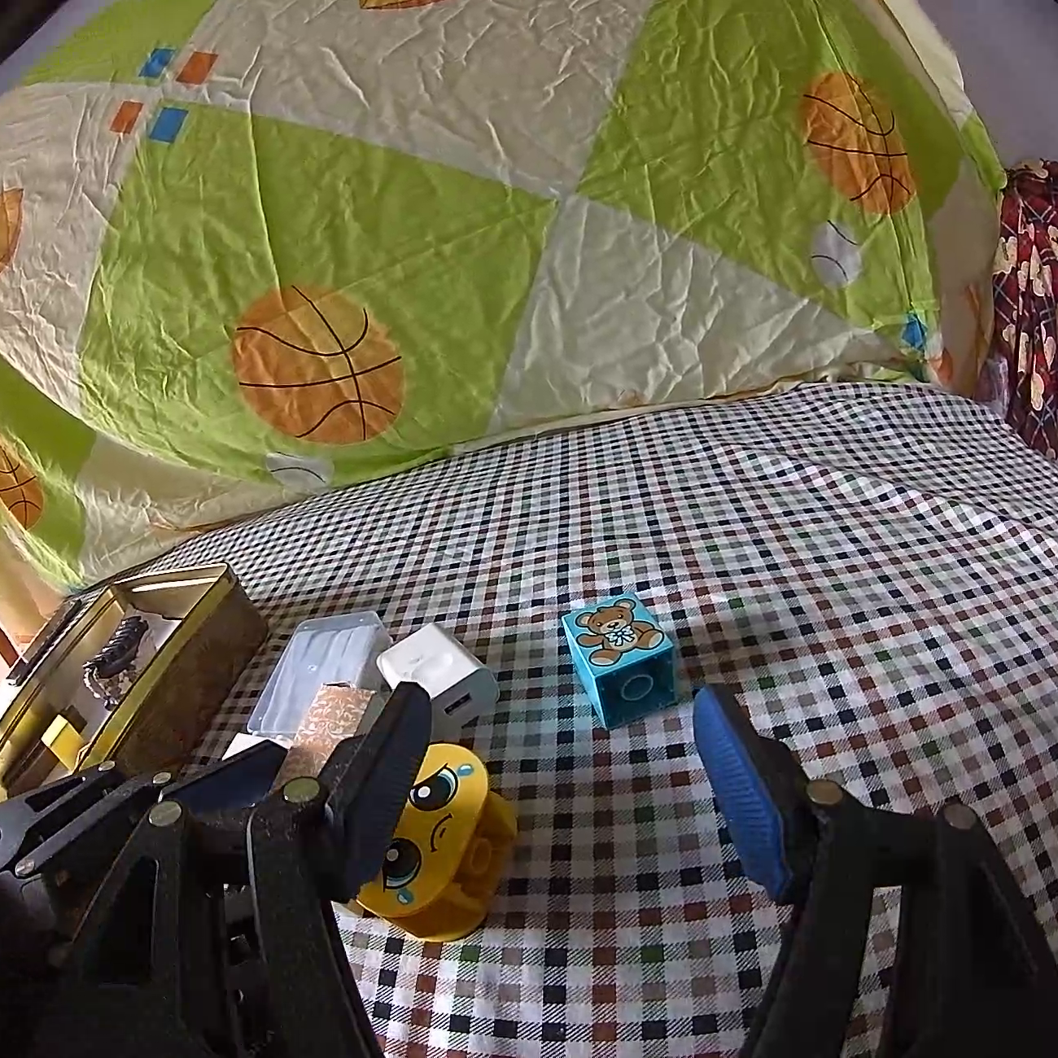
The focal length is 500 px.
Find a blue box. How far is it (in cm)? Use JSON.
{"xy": [624, 659], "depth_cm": 17.2}
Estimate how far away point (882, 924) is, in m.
0.095
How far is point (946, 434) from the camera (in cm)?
31.4
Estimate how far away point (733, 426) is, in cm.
38.5
